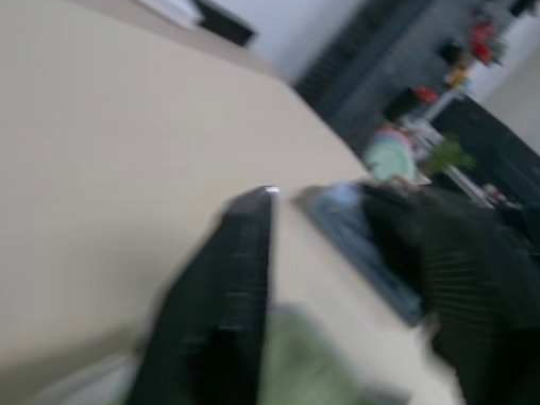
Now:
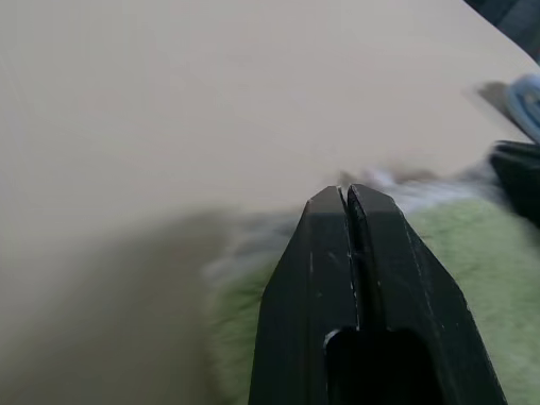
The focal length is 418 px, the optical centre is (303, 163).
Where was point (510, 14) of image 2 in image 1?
[345, 103]
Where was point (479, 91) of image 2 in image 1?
[294, 200]
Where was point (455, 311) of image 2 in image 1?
on the gripper
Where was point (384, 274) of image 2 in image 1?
on the gripper
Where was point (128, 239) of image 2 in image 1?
out of view
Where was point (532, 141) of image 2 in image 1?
[331, 245]
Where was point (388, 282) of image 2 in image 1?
on the gripper
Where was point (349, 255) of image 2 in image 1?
on the gripper
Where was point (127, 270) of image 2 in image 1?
out of view
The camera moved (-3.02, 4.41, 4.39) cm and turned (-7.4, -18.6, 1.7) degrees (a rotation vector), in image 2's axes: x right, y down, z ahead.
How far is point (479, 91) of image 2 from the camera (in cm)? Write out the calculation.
In image 1: (294, 200)
Lens distortion: small
Corrected for the turn = (294, 200) rotated by (7.4, 18.6, -1.7) degrees = (434, 144)
Parallax in y = 144 - 91 = 53 px
Pixels from centre = 144 - 163 = -19 px
Depth = (focal length * move down - pixels from centre * move ahead) / parallax = (418 * 4.41 - (-19) * 4.39) / 53 = (1843.38 - (-83.41)) / 53 = 1926.79 / 53 = 36.4 cm
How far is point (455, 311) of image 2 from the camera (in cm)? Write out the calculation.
In image 1: it moves with the camera, so can't triangulate
Estimated depth: about 6.2 cm
